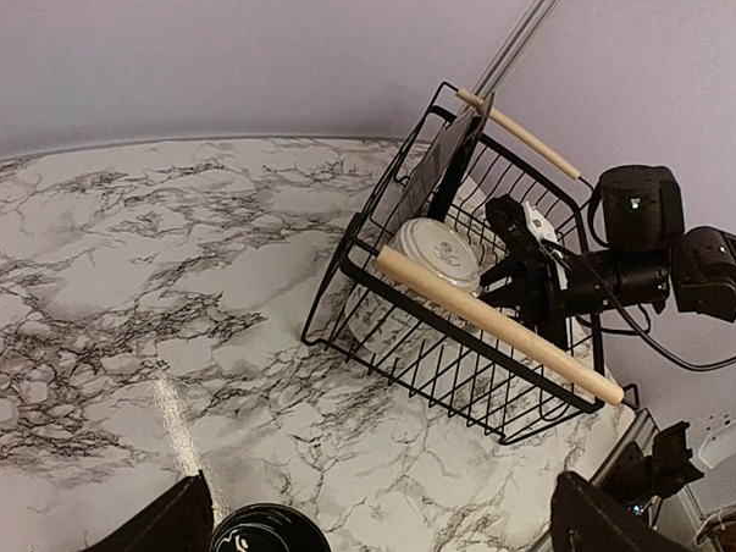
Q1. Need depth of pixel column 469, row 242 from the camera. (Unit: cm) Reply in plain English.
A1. Measured from the camera, pixel column 469, row 242 is 69.0 centimetres away.

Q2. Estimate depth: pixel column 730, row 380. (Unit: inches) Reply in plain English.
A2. Pixel column 730, row 380 sits 19.9 inches from the camera.

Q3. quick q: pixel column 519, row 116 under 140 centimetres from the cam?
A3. yes

